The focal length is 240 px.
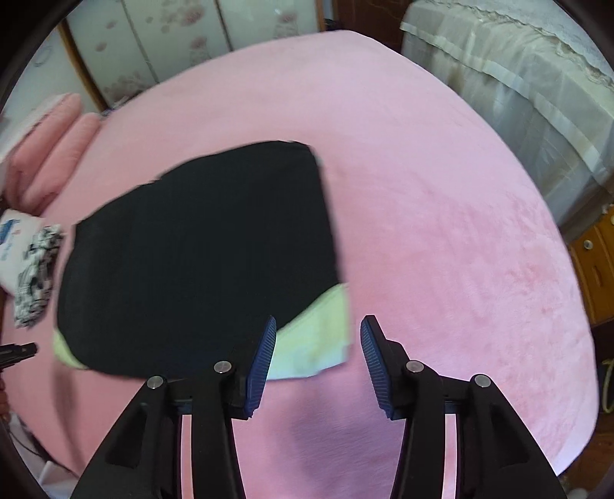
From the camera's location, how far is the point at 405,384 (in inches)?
2.89

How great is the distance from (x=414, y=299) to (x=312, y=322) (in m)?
0.099

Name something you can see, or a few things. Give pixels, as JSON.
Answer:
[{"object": "cream bedcover", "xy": [519, 77]}, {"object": "wardrobe", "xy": [154, 39]}]

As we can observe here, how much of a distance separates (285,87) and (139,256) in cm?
49.5

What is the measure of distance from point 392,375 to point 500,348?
196 millimetres

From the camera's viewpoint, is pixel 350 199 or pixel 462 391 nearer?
pixel 462 391

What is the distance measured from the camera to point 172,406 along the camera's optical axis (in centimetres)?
6.1

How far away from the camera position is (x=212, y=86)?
571 mm

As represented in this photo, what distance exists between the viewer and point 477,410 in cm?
5.3

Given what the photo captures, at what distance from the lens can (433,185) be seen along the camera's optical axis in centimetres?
26.7

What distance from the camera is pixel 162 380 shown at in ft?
0.222

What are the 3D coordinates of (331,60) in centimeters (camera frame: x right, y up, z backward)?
(6.0, 62.7, -53.0)

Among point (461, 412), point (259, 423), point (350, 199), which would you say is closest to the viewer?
point (461, 412)

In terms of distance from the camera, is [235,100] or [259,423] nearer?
[259,423]

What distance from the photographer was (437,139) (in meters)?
0.315

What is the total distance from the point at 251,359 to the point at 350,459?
0.166 m

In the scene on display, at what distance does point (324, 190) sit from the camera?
10.98 inches

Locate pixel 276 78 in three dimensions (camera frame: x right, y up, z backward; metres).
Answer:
(-0.101, 0.511, -0.502)
